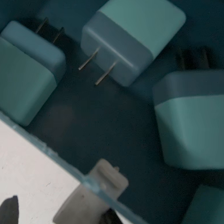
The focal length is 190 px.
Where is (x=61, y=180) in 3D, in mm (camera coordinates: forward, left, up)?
(253, 67, -85)

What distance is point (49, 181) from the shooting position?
24.9 cm

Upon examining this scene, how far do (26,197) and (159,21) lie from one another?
0.236 meters

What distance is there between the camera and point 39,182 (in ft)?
0.805

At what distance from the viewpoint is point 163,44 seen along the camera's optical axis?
0.463 feet

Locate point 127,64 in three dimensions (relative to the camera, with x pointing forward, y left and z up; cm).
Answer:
(13.4, -0.9, 3.0)

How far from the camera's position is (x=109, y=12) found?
136 millimetres

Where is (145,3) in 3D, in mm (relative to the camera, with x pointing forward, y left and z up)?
(141, -21, 70)

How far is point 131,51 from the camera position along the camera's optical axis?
0.440 feet

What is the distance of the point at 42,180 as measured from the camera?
247 mm

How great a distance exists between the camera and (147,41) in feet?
0.451

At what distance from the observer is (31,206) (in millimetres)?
237

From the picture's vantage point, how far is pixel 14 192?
23.5 cm
